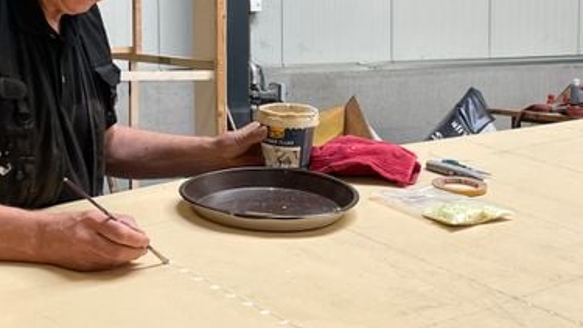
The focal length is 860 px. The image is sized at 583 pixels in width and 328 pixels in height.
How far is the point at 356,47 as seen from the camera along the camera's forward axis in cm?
574

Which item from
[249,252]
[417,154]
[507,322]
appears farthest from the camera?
[417,154]

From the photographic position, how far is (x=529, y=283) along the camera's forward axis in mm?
1281

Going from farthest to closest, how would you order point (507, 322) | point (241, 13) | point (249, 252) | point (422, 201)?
point (241, 13) > point (422, 201) > point (249, 252) > point (507, 322)

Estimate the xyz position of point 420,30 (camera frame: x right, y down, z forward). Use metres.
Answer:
(0.91, -0.94, 5.98)

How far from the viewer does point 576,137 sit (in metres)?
2.31

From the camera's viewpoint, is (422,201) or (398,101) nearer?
(422,201)

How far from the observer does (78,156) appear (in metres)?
1.92

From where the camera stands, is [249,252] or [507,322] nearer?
[507,322]

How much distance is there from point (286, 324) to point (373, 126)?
15.1 feet

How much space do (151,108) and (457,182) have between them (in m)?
3.22

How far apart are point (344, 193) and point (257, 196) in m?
0.18

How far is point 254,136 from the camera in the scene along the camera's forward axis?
1.95 m

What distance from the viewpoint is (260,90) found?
4.98 metres

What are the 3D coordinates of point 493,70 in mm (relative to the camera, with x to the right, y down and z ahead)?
(1464, -674, 6168)

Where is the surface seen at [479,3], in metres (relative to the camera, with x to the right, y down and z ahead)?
(1.38, -1.17, 6.21)

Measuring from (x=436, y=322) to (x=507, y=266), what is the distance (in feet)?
0.87

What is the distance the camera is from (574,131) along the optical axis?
240 cm

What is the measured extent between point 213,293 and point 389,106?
4623 mm

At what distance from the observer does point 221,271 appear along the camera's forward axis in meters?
1.30

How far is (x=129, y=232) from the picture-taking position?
1.27 m

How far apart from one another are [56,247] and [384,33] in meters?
4.76
